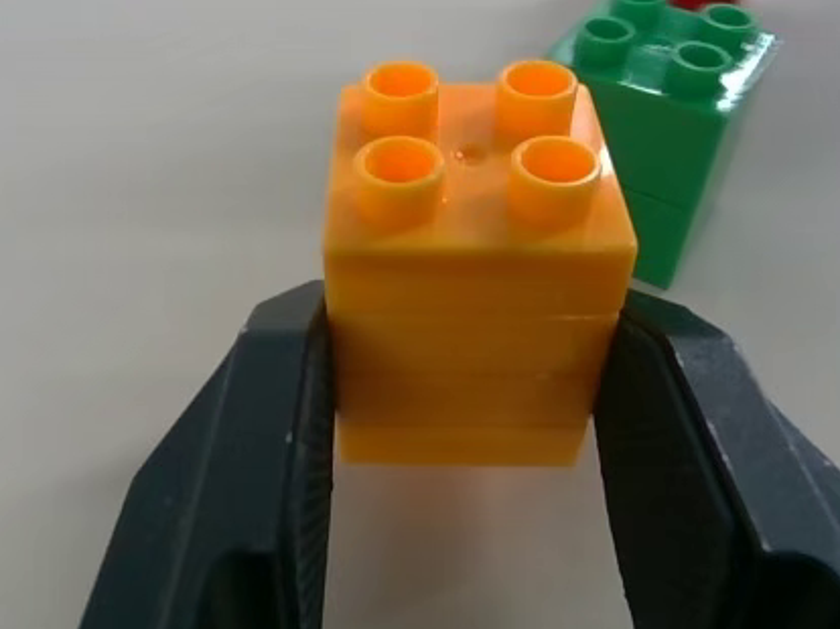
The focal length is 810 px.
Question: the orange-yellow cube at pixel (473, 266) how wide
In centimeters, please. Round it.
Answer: Maybe 3 cm.

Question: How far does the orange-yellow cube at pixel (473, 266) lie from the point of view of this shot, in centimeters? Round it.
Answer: It's about 8 cm away.

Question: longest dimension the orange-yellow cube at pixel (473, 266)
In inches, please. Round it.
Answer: Roughly 2 in.

